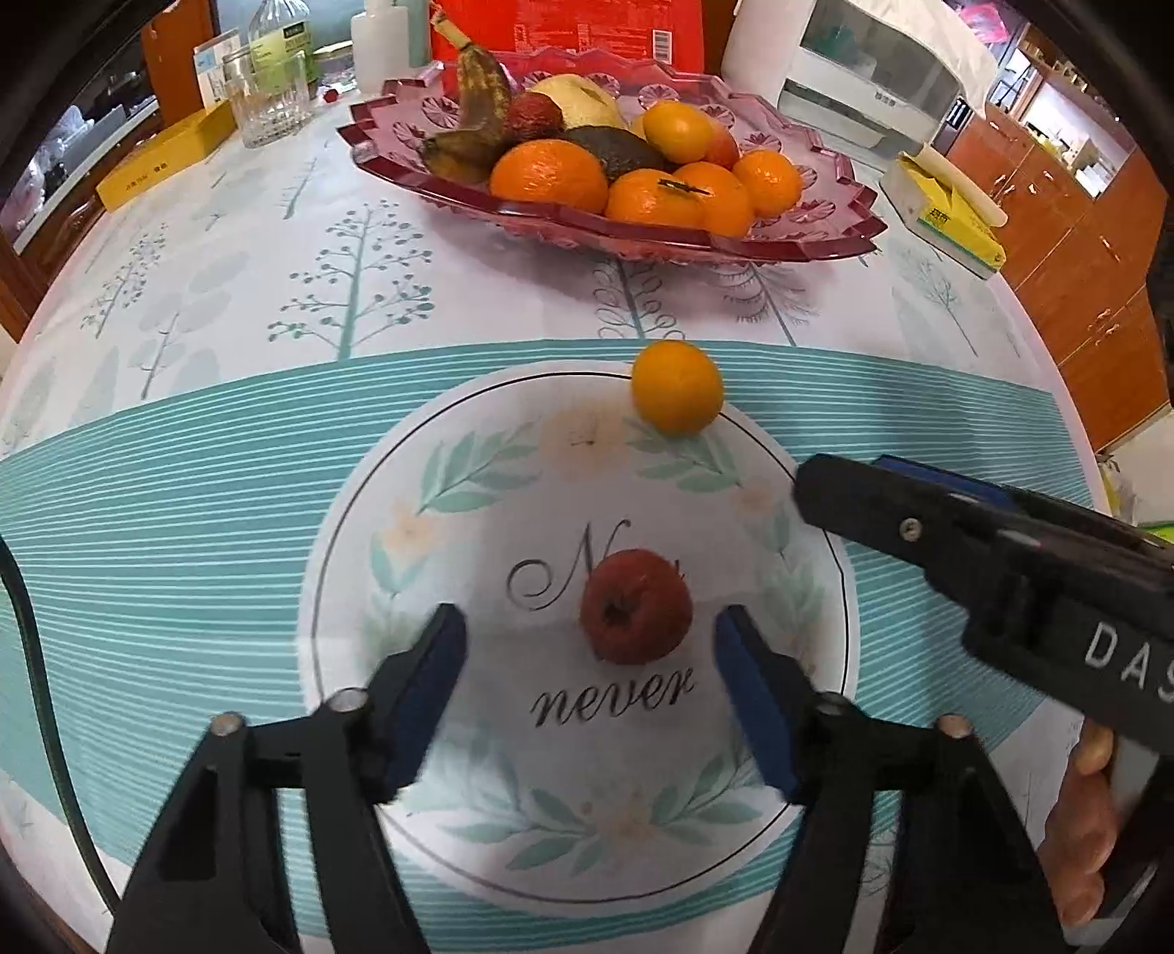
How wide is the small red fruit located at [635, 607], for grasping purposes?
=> 32mm
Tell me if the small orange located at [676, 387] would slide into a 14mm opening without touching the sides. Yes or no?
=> no
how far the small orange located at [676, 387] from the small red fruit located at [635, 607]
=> 75mm
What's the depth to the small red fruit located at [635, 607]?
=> 118mm
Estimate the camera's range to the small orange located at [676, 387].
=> 147mm
